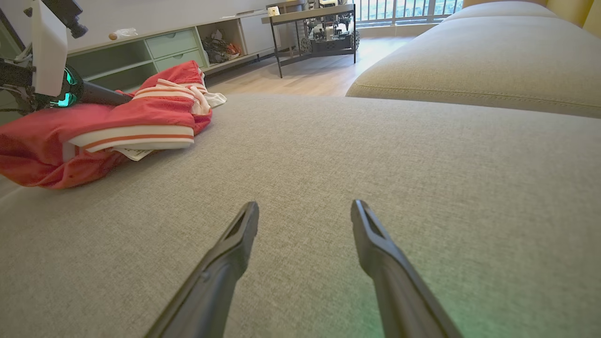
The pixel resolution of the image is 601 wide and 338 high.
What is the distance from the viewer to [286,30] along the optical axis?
2762mm

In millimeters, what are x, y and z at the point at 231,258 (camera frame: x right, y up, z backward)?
(-24, -24, -79)

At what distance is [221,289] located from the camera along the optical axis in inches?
2.77

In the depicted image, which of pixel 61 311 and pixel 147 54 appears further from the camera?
pixel 147 54

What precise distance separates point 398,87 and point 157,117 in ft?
1.45

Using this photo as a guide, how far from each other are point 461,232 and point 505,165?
7.1 cm

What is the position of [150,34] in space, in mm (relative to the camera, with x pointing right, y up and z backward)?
(-1102, 1129, -1656)

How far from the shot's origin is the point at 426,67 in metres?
0.46

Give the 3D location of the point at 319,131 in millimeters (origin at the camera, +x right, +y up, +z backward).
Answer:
(18, 55, -226)

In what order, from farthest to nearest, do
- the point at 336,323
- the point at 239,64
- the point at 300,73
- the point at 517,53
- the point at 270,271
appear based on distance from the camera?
the point at 239,64, the point at 300,73, the point at 517,53, the point at 270,271, the point at 336,323

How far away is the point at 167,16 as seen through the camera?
1972mm

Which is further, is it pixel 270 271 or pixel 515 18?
pixel 515 18

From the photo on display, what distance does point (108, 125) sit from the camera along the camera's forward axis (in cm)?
20.0

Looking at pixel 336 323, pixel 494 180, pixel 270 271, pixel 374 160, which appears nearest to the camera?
pixel 336 323

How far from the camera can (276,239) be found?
0.12 m

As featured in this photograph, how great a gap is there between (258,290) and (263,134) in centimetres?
17.5

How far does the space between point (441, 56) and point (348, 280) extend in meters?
0.58

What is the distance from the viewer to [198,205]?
161mm

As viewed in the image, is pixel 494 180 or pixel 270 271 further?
pixel 494 180

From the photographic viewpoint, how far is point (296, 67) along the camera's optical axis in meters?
2.33

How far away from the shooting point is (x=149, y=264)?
129 millimetres

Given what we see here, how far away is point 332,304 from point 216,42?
2.82 meters
